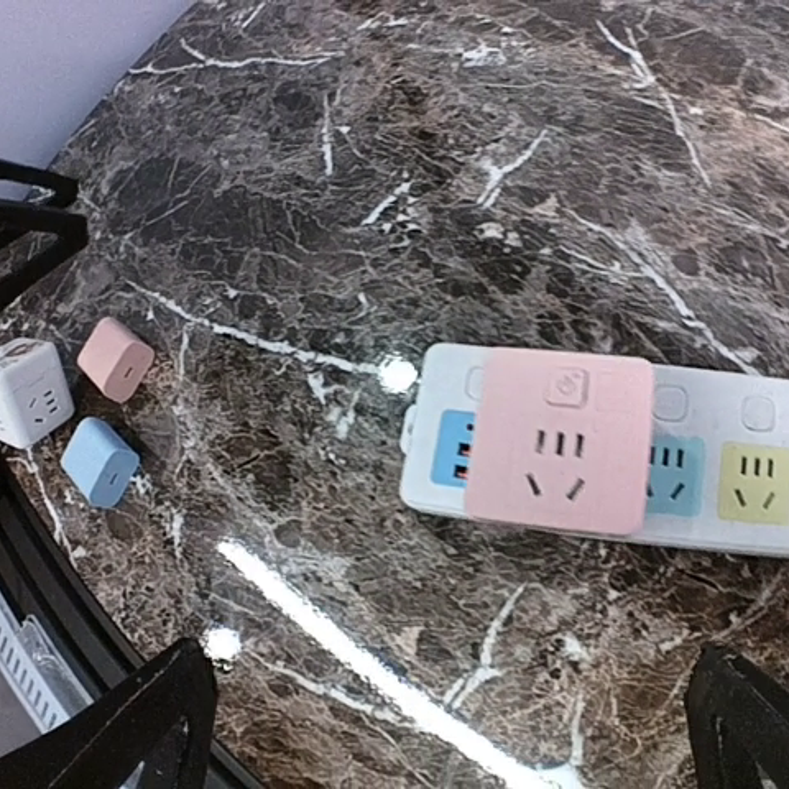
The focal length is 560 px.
**How far off are the gripper fingertips from the power strip @ [768, 467]?
[1] 0.37 meters
[2] 0.18 meters
[3] 1.46 meters
[4] 0.73 meters**
[2] 0.18 meters

**How long is a straight line from the fingertips to the pink cube-shaped plug adapter @ [114, 360]?
[1] 0.09 meters
[2] 0.32 meters
[3] 0.61 meters
[4] 0.17 meters**
[2] 0.32 meters

